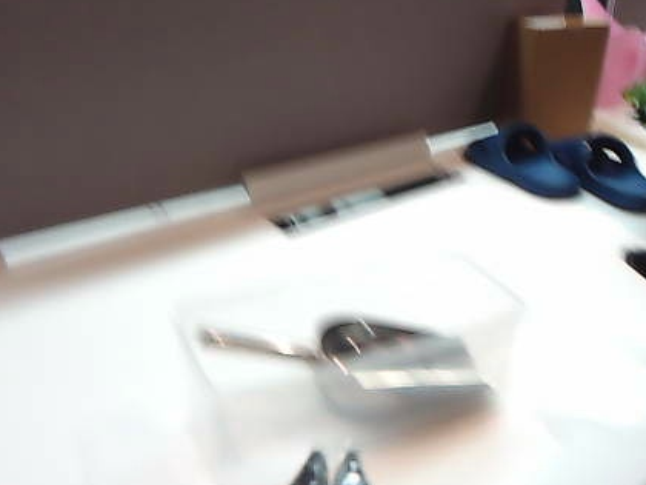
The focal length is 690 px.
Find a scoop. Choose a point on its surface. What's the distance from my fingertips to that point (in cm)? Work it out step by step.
Where the fingertips would meet: pixel (339, 474), depth ~ 21.8 cm
Scoop: pixel (374, 368), depth ~ 62.5 cm
Ahead = object depth - fingertip depth = 62.5 - 21.8 = 40.7 cm
Right of the fingertips ~ -0.4 cm
Down from the fingertips ~ 6.4 cm
Total distance = sqrt(ahead**2 + right**2 + down**2) = sqrt(40.7**2 + (-0.4)**2 + 6.4**2) = 41.2 cm
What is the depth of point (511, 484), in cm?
56.4
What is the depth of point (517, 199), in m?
1.078
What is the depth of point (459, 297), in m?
0.678
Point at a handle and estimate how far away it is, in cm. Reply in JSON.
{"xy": [308, 353], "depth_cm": 66.5}
